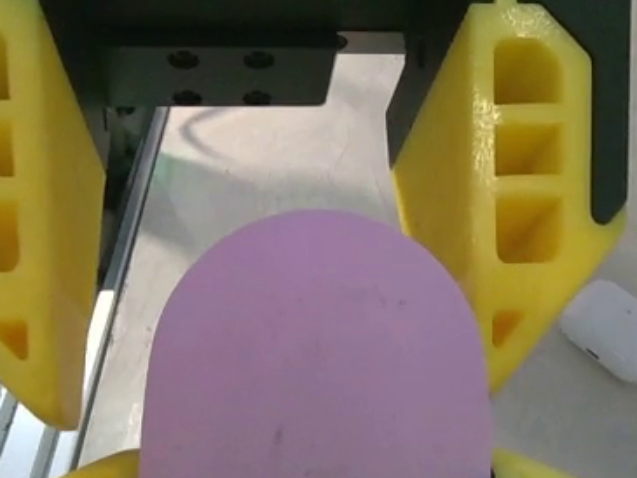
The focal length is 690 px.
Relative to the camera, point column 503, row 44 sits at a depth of ten centimetres.
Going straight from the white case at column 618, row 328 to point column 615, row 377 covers three centimetres.
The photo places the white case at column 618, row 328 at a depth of thirty-eight centimetres.
